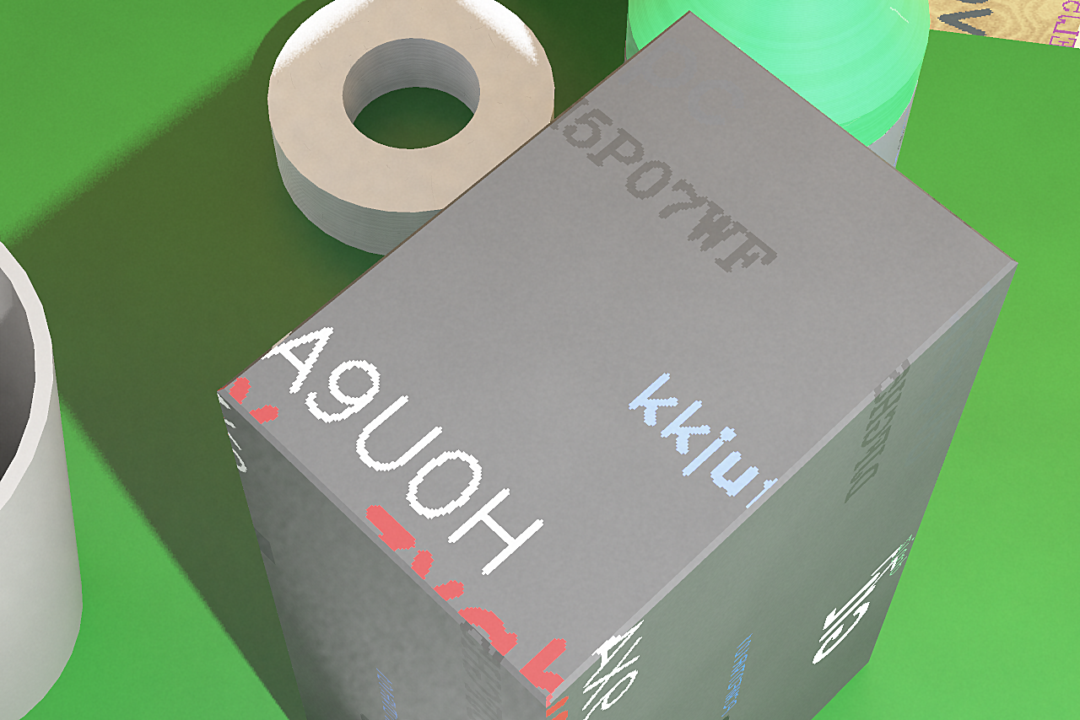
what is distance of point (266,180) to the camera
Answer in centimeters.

50

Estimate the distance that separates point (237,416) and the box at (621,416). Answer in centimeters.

5

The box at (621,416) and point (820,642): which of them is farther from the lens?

point (820,642)

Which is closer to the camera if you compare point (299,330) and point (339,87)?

point (299,330)

